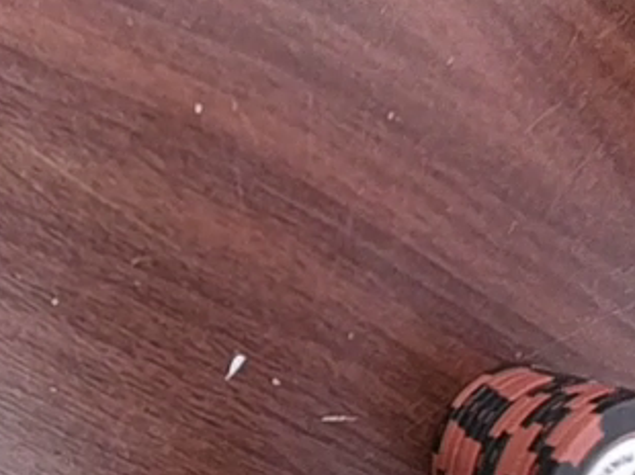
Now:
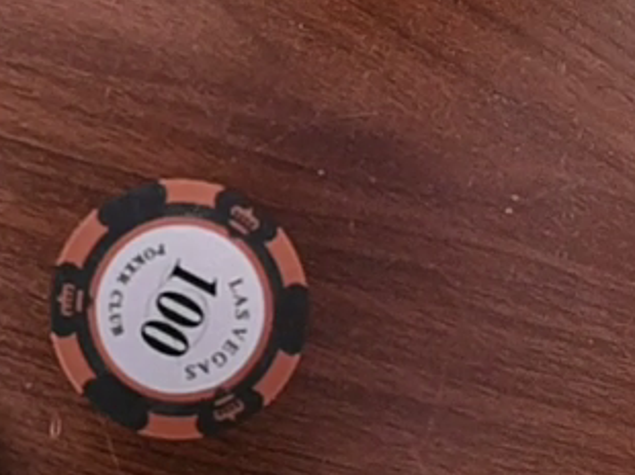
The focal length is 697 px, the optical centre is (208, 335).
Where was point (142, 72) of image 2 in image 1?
[543, 214]
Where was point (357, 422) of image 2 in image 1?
out of view
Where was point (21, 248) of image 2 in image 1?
[408, 370]
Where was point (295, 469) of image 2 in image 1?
out of view
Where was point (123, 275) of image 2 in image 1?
out of view
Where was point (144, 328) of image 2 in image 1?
out of view
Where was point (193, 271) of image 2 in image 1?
out of view
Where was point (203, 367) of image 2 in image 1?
out of view
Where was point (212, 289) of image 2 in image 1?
out of view
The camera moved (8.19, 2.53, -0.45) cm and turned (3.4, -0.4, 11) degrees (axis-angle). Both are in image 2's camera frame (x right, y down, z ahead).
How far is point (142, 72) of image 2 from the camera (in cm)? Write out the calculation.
Match in image 1: (543, 214)
Lens distortion: too large to triangulate
Depth ≈ 14.3 cm
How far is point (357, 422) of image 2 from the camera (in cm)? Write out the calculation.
Match in image 1: out of view, so can't triangulate
Depth ≈ 15.1 cm
